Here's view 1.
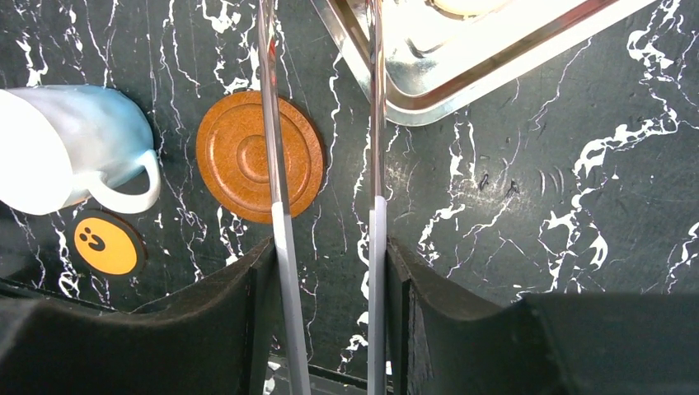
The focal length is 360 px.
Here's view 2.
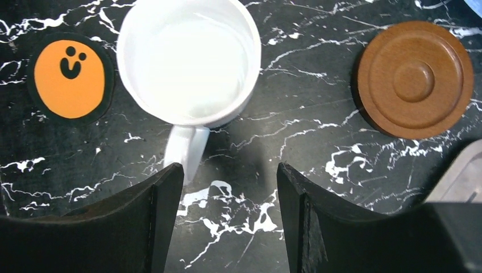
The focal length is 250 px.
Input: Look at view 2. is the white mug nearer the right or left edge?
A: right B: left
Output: B
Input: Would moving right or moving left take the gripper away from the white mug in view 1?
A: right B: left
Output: A
